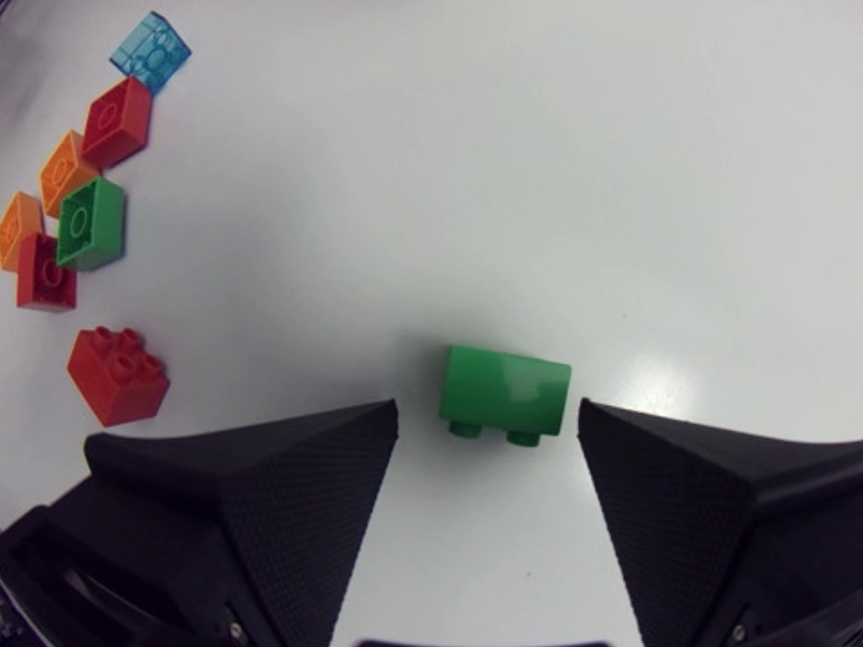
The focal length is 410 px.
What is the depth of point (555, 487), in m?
0.130
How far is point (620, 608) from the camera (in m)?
0.127
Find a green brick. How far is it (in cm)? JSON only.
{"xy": [505, 391], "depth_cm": 10.1}
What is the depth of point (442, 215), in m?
0.135
